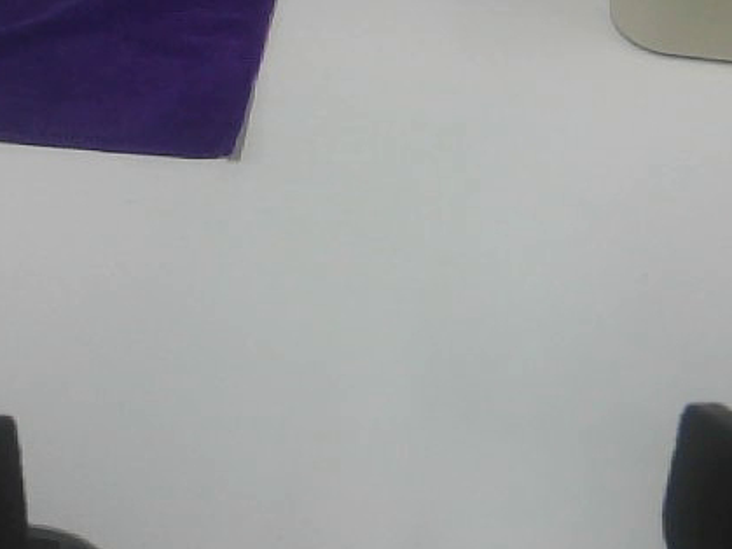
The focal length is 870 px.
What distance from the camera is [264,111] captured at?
1.477ft

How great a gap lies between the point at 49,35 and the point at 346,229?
0.203 meters

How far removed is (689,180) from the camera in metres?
0.434

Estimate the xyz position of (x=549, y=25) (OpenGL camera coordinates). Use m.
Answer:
(0.102, 0.139, -0.489)

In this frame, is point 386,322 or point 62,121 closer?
point 386,322

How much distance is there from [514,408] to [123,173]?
217 mm

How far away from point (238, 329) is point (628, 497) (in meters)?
0.174

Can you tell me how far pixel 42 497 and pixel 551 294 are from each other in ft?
0.756

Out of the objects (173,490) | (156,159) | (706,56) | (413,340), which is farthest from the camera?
(706,56)

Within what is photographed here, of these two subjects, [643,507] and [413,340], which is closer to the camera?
[643,507]

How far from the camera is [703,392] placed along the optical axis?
37.5 centimetres

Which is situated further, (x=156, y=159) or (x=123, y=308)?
(x=156, y=159)

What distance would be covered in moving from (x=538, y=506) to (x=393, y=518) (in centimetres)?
5.7

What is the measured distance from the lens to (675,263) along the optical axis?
16.09 inches

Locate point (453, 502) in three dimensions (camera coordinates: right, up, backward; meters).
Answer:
(0.034, -0.089, -0.348)

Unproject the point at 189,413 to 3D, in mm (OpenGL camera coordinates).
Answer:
(-73, -58, -363)

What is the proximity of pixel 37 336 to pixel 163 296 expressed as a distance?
56mm

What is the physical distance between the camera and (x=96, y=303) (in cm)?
38.9

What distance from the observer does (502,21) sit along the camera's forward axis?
19.28 inches

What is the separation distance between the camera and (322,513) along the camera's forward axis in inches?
13.54

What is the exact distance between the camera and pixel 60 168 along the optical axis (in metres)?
0.427

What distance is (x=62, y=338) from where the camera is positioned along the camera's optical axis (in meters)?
0.379

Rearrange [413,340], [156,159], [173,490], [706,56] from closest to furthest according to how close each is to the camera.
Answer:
[173,490]
[413,340]
[156,159]
[706,56]
